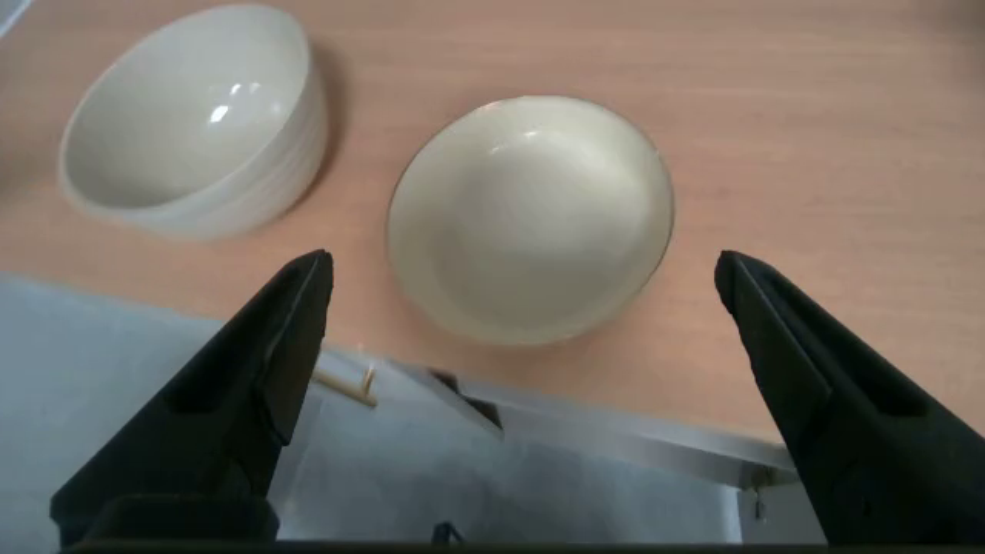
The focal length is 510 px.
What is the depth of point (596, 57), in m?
0.347
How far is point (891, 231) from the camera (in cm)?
25.3
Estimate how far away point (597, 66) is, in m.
0.342
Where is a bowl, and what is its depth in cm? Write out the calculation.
Position in the image: (531, 220)
Endpoints: (388, 220), (671, 220)
Apparent size = 671 - 388 = 283 px
True size ≈ 15.5 cm
Distance = focal length × true size / apparent size = 510 × 15.5 / 283 = 27.9 cm
